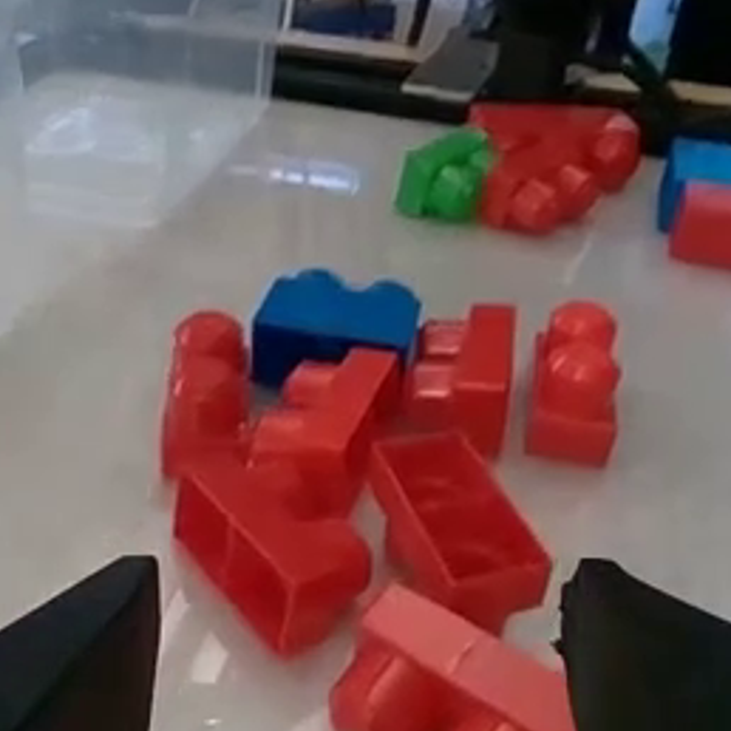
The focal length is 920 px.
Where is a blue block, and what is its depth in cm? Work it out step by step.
Position in the image: (324, 318)
Edge pixels: (253, 328), (417, 328)
Span in the image = 417 − 253 = 164 px
Actual span ≈ 6.5 cm
Distance = focal length × actual span / span in the image = 920 × 6.5 / 164 = 36.5 cm
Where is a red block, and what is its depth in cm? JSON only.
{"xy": [449, 698], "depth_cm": 23.7}
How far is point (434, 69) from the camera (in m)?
0.65
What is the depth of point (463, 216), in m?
0.51
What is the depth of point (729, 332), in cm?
42.6
